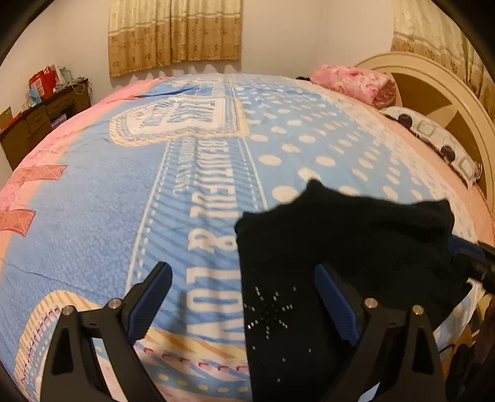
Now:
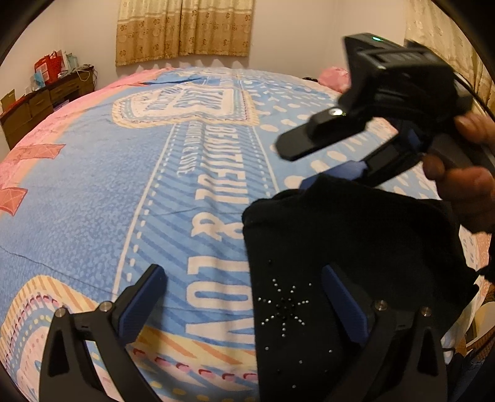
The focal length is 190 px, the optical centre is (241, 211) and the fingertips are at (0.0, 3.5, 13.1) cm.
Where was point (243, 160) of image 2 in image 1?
[234, 174]
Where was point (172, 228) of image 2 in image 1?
[171, 243]
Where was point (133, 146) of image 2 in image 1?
[131, 166]
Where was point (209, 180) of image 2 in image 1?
[202, 197]
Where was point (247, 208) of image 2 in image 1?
[239, 220]
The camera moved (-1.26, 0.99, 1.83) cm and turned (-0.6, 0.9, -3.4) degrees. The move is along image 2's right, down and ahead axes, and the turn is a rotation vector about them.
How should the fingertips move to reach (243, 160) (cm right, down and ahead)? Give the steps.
Same point in image 1: (234, 174)
Lens distortion: too large to triangulate
Depth by eye ≈ 20.8 cm
Right of the camera = (x - centre x) * depth / focal length = (243 - 241) * 20.8 / 190 = 0.2 cm
Down from the camera = (y - centre y) * depth / focal length = (160 - 211) * 20.8 / 190 = -5.6 cm
From the fingertips = (right, down, depth) - fingertips = (0.2, -5.6, 20.8) - (0.0, 3.5, 13.1) = (0.2, -9.1, 7.7) cm
If I closed now, would that point be between the fingertips? no
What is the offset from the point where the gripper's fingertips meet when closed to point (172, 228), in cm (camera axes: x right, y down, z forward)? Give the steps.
Same point in image 1: (171, 243)
Lens distortion: small
Corrected for the turn = (171, 243) rotated by (0.6, -0.9, 3.4) degrees = (166, 237)
Shift in y = 237 - 228 = 9 px, too small to triangulate
Depth by eye ≈ 13.6 cm
Right of the camera ≈ -5.2 cm
Down from the camera ≈ 1.3 cm
From the fingertips = (right, down, depth) - fingertips = (-5.2, 1.3, 13.6) - (0.0, 3.5, 13.1) = (-5.2, -2.2, 0.5) cm
If I closed now, would that point be between the fingertips? no
